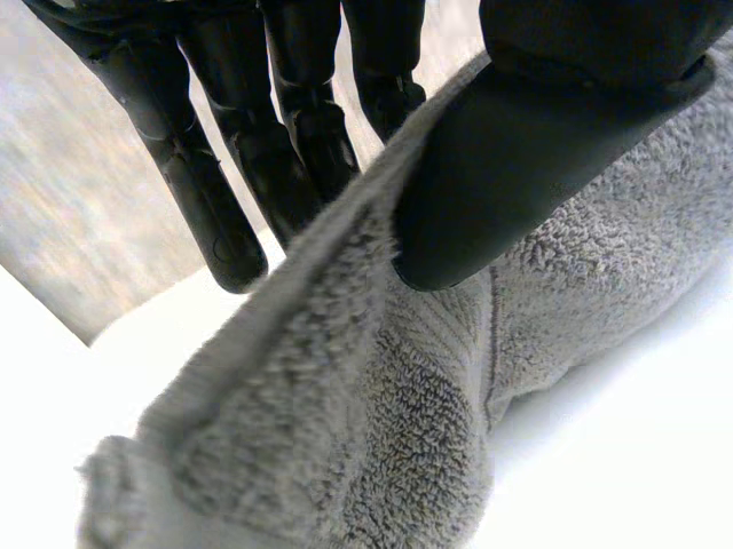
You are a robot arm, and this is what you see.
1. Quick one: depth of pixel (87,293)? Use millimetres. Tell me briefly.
707 mm from the camera.
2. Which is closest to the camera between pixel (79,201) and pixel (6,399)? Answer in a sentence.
Pixel (6,399) is nearer.
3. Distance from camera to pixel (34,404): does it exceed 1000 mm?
No
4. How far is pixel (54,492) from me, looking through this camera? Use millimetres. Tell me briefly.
Maybe 466 mm.
